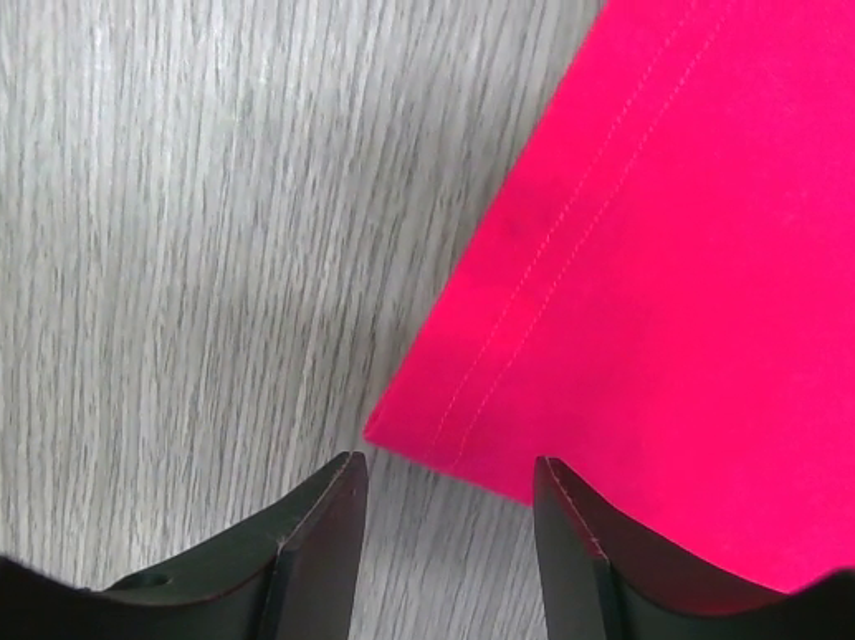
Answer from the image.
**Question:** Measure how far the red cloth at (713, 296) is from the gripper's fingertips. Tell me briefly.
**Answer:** 3.0 inches away.

